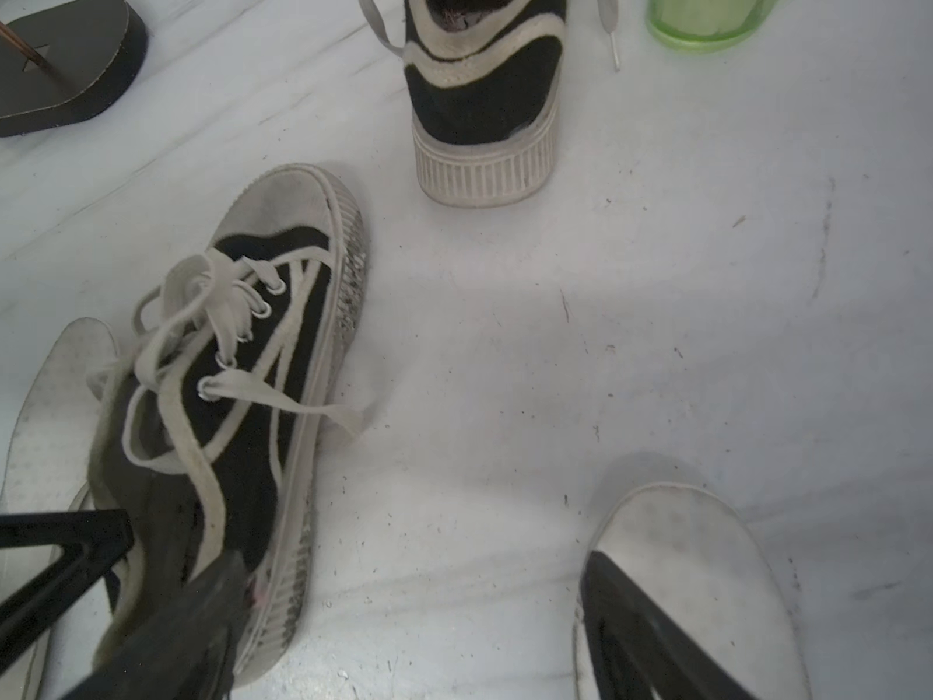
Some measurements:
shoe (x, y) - (244, 393)
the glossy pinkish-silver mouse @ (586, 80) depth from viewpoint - can't see any glossy pinkish-silver mouse
